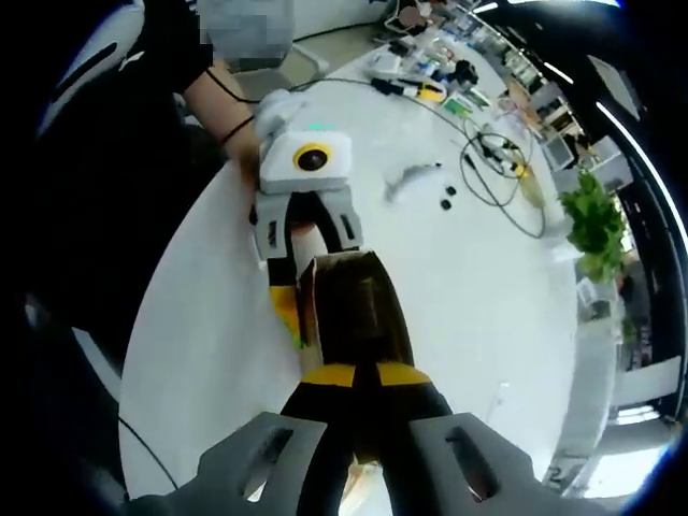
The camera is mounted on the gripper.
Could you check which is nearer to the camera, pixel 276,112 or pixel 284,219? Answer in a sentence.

When pixel 276,112 and pixel 284,219 are compared by distance to the camera, the closer is pixel 276,112.

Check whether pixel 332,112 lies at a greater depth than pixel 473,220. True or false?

False

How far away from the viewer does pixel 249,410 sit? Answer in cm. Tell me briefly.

The image puts pixel 249,410 at a depth of 19.0 centimetres.

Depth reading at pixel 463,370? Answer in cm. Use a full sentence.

The distance between the camera and pixel 463,370 comes out to 31.4 centimetres.

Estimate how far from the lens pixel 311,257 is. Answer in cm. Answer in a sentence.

From the look of it, pixel 311,257 is 27.4 centimetres from the camera.

